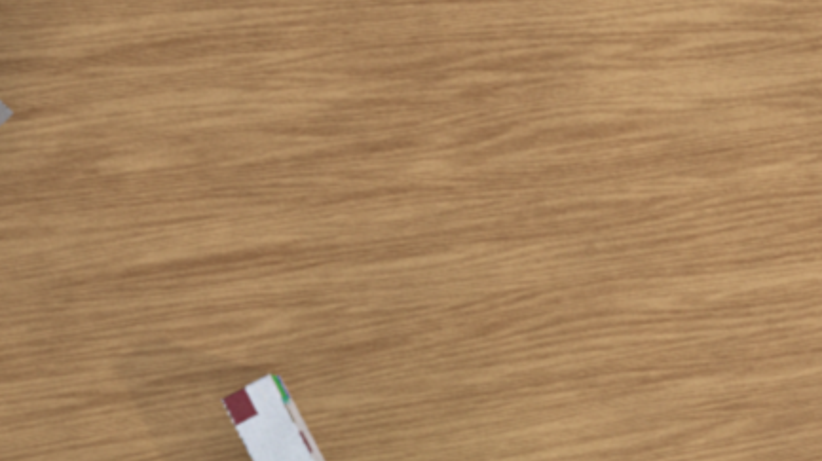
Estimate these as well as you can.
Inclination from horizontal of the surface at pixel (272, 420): 0 deg
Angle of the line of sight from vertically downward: 12 deg
